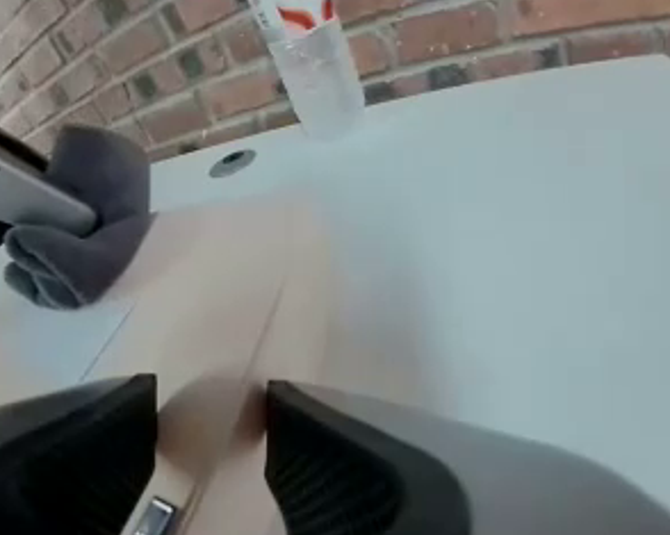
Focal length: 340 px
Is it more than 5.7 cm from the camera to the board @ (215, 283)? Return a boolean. true
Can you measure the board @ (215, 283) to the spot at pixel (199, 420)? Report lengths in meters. 0.051 m
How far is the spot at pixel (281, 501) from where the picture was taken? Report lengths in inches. 3.9 in
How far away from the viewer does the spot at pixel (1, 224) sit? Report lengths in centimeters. 14.9 cm
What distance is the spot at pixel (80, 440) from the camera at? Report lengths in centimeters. 5.9 cm
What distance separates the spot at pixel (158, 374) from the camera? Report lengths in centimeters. 11.0 cm
